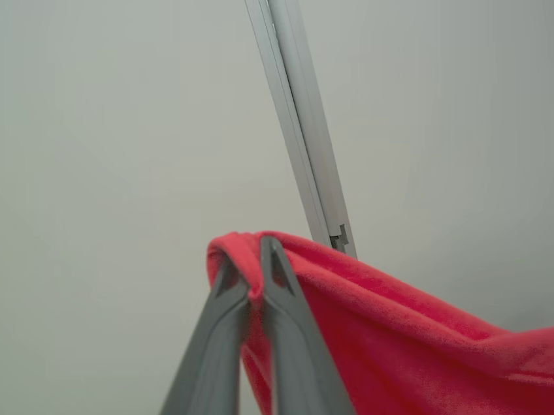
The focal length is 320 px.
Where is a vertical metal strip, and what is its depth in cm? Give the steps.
Position in the image: (303, 143)
Opposite edges: (283, 134), (327, 121)
Size in the image = sqrt((327 - 283)**2 + (134 - 121)**2) = 46 px
Real size ~ 6.6 cm
Distance from the camera = focal length * real size / size in the image = 320 * 6.6 / 46 = 45.9 cm
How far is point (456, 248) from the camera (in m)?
0.539
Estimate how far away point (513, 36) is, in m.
0.492
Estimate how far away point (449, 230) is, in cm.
52.6
